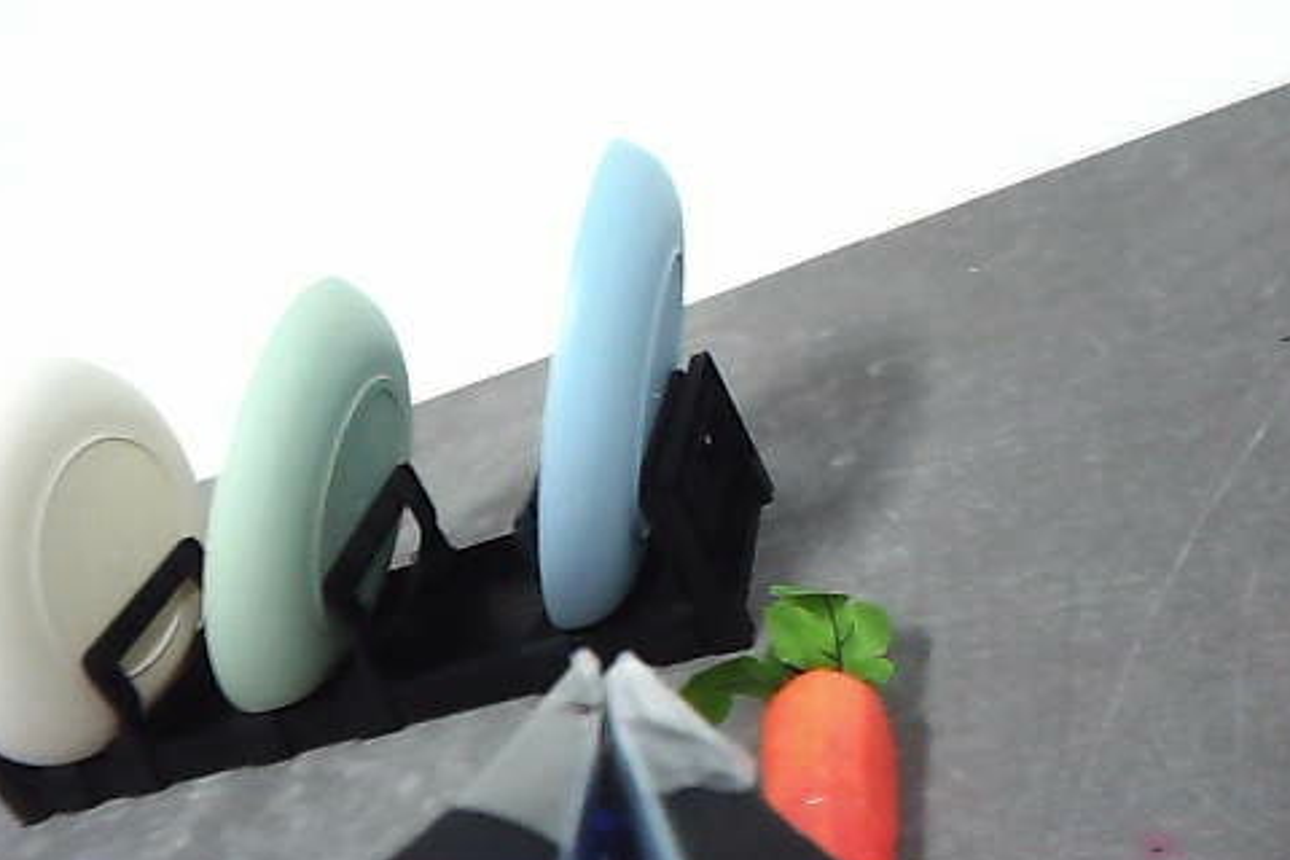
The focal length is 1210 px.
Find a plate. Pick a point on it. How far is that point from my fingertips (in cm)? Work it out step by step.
Where the fingertips would meet: pixel (606, 694), depth: about 13.4 cm
Plate: pixel (326, 412), depth: about 47.3 cm
Ahead = object depth - fingertip depth = 47.3 - 13.4 = 33.9 cm
Right of the fingertips: about -11.0 cm
Down from the fingertips: about -4.5 cm
Distance = sqrt(ahead^2 + right^2 + down^2) = sqrt(33.9^2 + (-11.0)^2 + (-4.5)^2) = 35.9 cm
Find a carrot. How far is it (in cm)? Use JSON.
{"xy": [829, 745], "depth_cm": 36.0}
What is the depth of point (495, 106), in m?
0.793
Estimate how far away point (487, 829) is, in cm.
9.2
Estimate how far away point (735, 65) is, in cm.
75.4
